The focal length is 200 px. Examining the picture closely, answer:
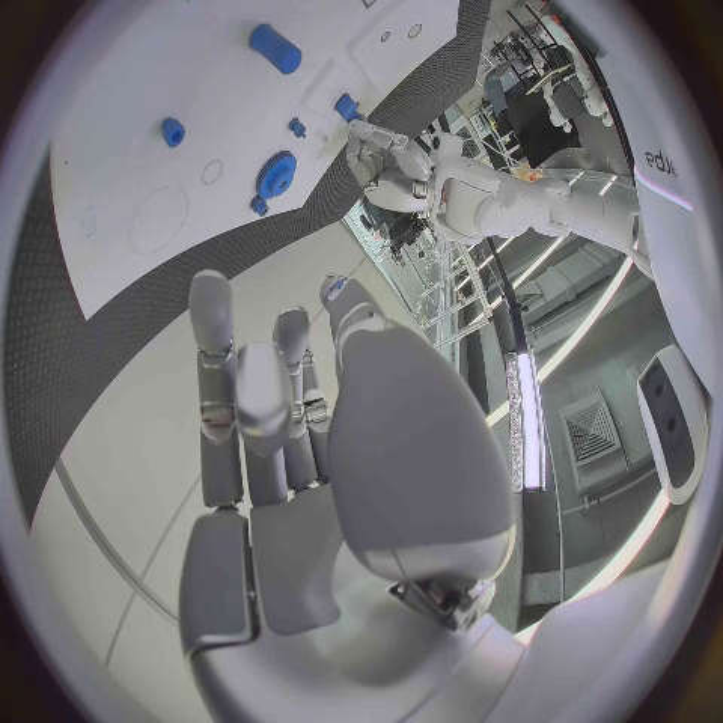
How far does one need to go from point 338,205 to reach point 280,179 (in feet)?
1.409

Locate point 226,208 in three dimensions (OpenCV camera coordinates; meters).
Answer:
(-0.157, -0.151, 0.195)

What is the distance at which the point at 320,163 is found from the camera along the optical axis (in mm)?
280

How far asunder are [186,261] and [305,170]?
20.9 centimetres

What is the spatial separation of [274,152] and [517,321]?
0.825 meters

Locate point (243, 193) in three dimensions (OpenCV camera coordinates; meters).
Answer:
(-0.139, -0.168, 0.199)

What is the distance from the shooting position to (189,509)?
800mm

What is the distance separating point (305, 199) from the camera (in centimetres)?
36.1

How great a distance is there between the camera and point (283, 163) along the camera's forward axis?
19.5 centimetres

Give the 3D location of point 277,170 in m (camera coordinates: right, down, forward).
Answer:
(-0.093, -0.186, 0.196)

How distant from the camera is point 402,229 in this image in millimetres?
1948

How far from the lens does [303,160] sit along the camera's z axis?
24.0 cm

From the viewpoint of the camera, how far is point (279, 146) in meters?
0.179

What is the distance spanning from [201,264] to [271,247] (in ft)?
0.772

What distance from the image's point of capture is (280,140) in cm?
17.2

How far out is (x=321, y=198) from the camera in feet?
1.392
